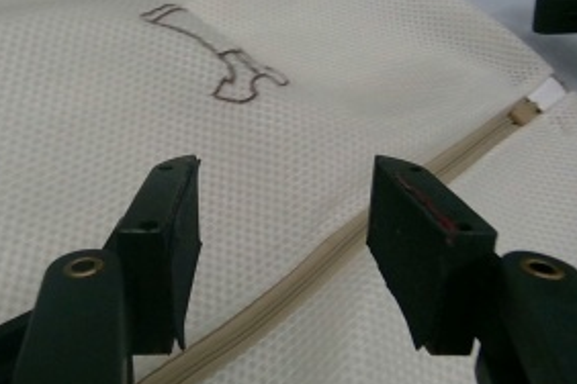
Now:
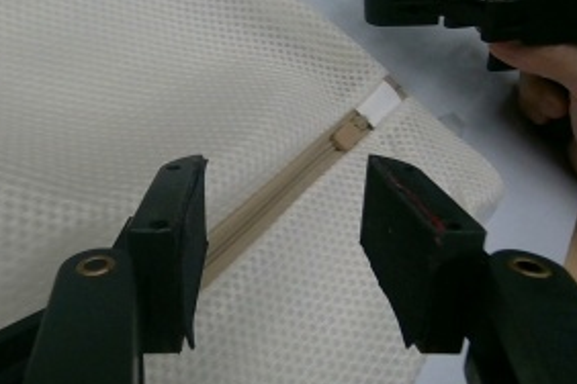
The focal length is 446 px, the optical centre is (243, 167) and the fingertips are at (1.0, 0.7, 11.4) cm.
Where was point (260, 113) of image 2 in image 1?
[450, 93]
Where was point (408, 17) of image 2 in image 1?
[575, 24]
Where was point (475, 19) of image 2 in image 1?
out of view
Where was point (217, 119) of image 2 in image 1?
[417, 94]
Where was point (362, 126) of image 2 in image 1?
[533, 109]
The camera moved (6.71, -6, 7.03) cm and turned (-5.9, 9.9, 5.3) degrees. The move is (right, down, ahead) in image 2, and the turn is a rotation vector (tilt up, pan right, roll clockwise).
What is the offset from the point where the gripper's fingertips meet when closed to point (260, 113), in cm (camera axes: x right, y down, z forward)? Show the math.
In image 1: (450, 93)
Lens distortion: small
Without the rotation = (450, 93) rotated by (5.9, -9.9, -5.3) degrees = (357, 36)
Shift in x = 357 − 260 = 97 px
Pixels from centre = 357 − 243 = 114 px
Depth = (focal length × move right − pixels from centre × move ahead) / shift = (446 × 6.71 − 114 × 7.03) / 97 = (2992.66 − 801.42) / 97 = 2191.24 / 97 = 22.6 cm
Right of the camera = (x − centre x) × depth / focal length = (260 − 243) × 22.6 / 446 = 0.9 cm
Down from the camera = (y − centre y) × depth / focal length = (113 − 167) × 22.6 / 446 = -2.7 cm
From the fingertips = (right, down, depth) − fingertips = (0.9, -2.7, 22.6) − (1.0, 0.7, 11.4) = (-0.1, -3.4, 11.2) cm
If I closed now, would that point be between the fingertips? no
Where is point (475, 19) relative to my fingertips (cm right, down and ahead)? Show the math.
In image 1: out of view, so can't triangulate
Depth ≈ 22.4 cm
Right of the camera ≈ 11.8 cm
Down from the camera ≈ -7.5 cm
From the fingertips = (right, down, depth) − fingertips = (11.8, -7.5, 22.4) − (1.0, 0.7, 11.4) = (10.8, -8.2, 11.0) cm
If I closed now, would that point be between the fingertips? no
